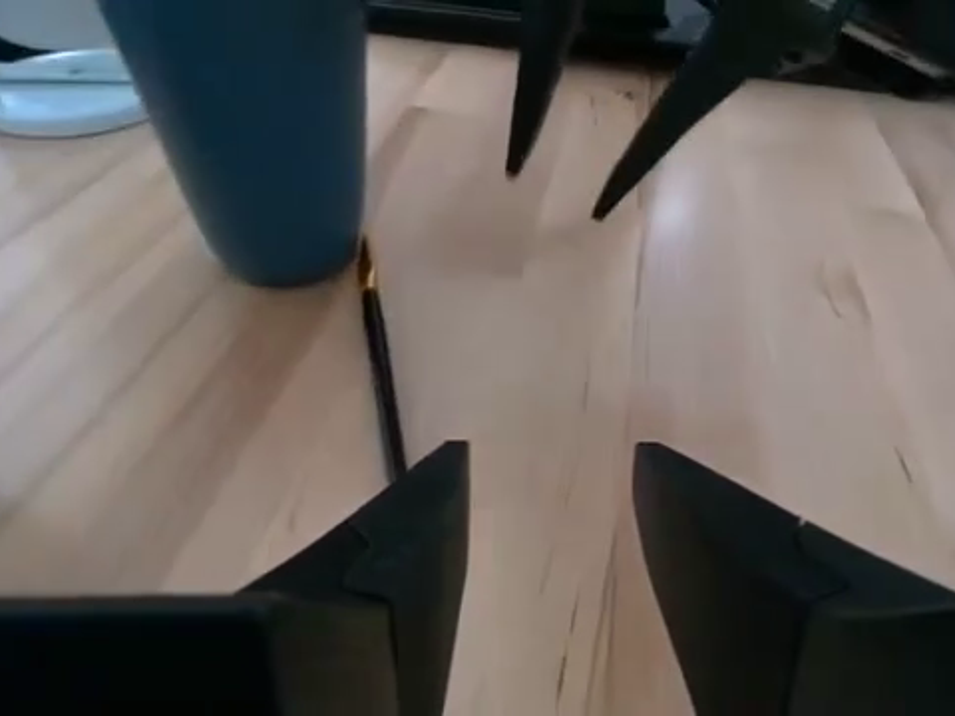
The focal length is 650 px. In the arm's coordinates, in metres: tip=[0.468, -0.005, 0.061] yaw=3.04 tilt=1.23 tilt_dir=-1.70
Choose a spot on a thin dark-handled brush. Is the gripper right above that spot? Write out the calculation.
Thin dark-handled brush: at (375, 317)
Spot straight below the gripper: (522, 656)
Error right in the image: about -0.051 m
Error up in the image: about 0.118 m
Image right, in the arm's axes = (cos(yaw), sin(yaw)) = (cos(3.04), sin(3.04)) = (-0.995, 0.101)
Image up, in the arm's axes = (-sin(yaw), cos(yaw)) = (-0.101, -0.995)
Move = error right * image right + error up * image up = -0.051 * (-0.995, 0.101) + 0.118 * (-0.101, -0.995) = (0.039, -0.123) m
New position = tip + move = (0.468, -0.005) + (0.039, -0.123) = (0.507, -0.128) m
Distance to move = sqrt(0.039^2 + (-0.123)^2) = 0.129 m
Lined up (within 0.02 m)? 0.129 >= 0.02, so no
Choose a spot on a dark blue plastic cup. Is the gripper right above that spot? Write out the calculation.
Dark blue plastic cup: at (245, 66)
Spot straight below the gripper: (522, 656)
Error right in the image: about -0.084 m
Error up in the image: about 0.121 m
Image right, in the arm's axes = (cos(yaw), sin(yaw)) = (cos(3.04), sin(3.04)) = (-0.995, 0.101)
Image up, in the arm's axes = (-sin(yaw), cos(yaw)) = (-0.101, -0.995)
Move = error right * image right + error up * image up = -0.084 * (-0.995, 0.101) + 0.121 * (-0.101, -0.995) = (0.071, -0.129) m
New position = tip + move = (0.468, -0.005) + (0.071, -0.129) = (0.539, -0.134) m
Distance to move = sqrt(0.071^2 + (-0.129)^2) = 0.147 m
Lined up (within 0.02 m)? 0.147 >= 0.02, so no
